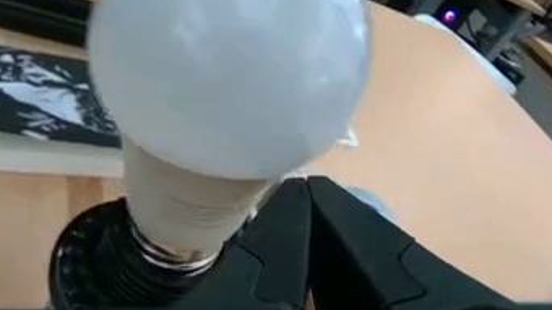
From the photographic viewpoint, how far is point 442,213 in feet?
2.156

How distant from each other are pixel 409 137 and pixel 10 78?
0.536 meters

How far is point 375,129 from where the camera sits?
731 millimetres

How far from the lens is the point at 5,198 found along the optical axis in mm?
377

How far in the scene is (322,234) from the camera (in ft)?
0.291

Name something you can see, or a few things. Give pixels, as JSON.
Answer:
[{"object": "black socket", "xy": [101, 255]}]

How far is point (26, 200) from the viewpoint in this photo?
1.259ft

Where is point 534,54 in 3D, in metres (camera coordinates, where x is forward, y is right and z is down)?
(1.504, 0.744, -0.291)

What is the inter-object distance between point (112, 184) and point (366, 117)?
41.0 cm

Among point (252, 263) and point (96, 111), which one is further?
point (96, 111)

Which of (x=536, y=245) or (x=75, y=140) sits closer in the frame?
(x=75, y=140)

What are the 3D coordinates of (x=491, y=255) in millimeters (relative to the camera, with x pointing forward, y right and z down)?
(643, 256, 119)

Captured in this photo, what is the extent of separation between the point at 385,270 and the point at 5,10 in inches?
20.83

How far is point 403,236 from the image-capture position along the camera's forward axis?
79 millimetres

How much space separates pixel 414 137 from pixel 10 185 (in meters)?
0.559

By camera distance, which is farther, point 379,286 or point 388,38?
point 388,38

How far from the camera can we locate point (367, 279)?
0.069m

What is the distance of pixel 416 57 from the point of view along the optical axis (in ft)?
3.395
